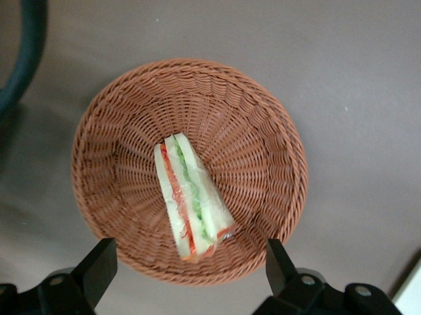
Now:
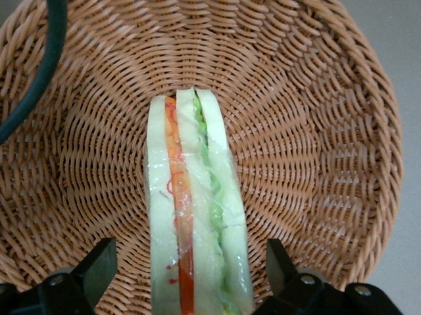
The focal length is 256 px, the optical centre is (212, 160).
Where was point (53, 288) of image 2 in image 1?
on the gripper
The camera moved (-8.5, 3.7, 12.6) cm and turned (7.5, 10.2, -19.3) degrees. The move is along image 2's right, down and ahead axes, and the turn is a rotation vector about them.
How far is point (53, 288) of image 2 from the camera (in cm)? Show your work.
Same point in image 1: it moves with the camera, so can't triangulate
Depth by eye: about 10.0 cm
